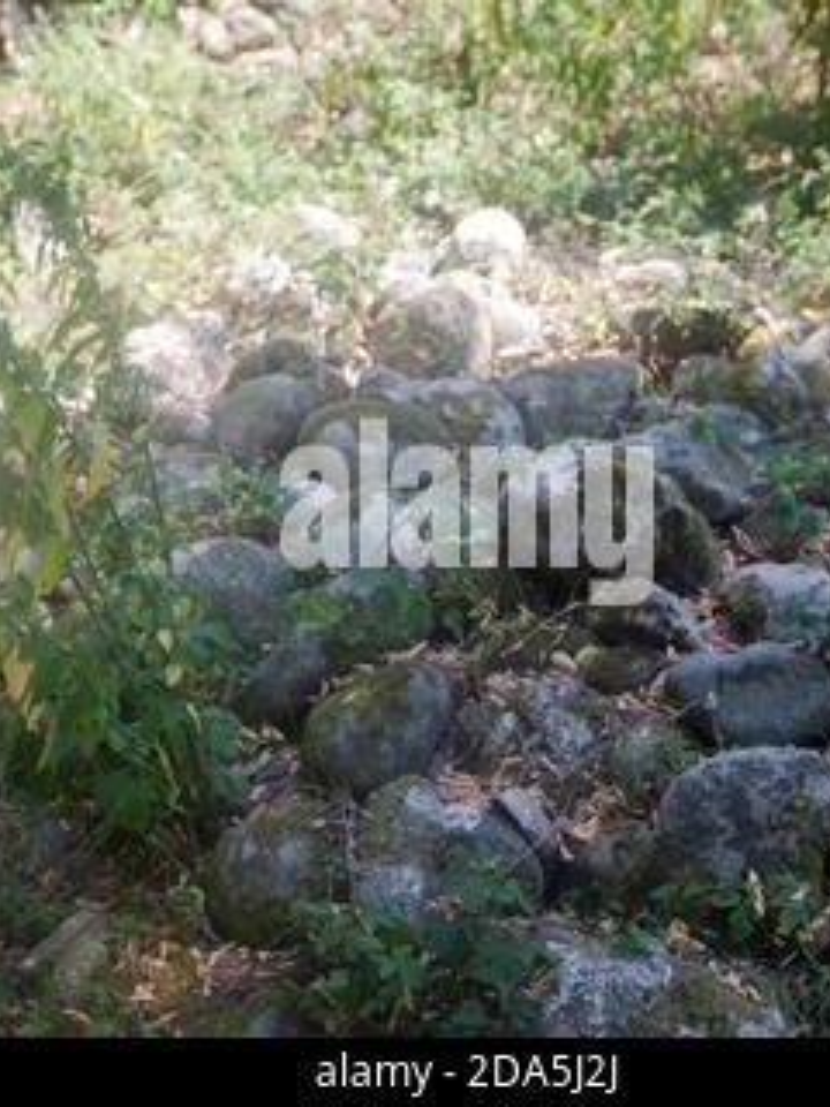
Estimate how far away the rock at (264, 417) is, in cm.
478.9
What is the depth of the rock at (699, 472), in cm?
454.3
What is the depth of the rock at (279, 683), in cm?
378.9
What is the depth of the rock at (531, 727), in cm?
372.3
